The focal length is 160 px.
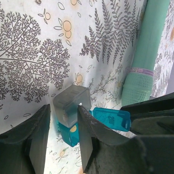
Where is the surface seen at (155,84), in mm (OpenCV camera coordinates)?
(190, -7, 469)

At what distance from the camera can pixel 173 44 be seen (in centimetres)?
53.3

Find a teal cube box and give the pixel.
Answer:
(76, 134)

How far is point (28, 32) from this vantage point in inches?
4.53

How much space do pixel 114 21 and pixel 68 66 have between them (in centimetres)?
10.0

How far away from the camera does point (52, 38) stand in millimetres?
135

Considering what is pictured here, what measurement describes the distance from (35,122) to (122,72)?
204 millimetres

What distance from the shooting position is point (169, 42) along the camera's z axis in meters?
0.474

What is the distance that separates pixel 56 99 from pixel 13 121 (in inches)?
1.75

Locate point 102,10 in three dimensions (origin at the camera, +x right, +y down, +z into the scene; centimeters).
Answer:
(1.8, -8.9, 18.6)

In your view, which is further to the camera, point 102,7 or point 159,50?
point 159,50

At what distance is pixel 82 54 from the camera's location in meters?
0.175

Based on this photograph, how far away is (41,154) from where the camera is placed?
0.093 m

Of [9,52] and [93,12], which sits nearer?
[9,52]

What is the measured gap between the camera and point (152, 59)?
0.875 ft

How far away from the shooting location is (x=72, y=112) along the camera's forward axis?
14.6 cm

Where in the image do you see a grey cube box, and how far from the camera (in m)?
[72, 103], 0.143 m

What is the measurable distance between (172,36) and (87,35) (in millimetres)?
409

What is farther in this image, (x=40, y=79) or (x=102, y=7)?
(x=102, y=7)
